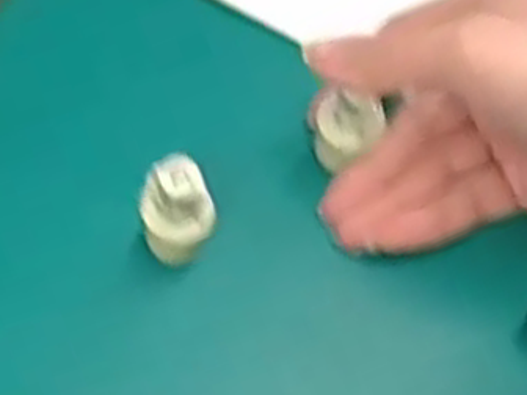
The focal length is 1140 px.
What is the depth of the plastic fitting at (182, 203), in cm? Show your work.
Opposite edges: (177, 153), (177, 266)
Physical size ≈ 3.8 cm
Size in pixels = 266 - 153 = 113 px
Depth = focal length * physical size / size in pixels = 1140 * 3.8 / 113 = 38.3 cm
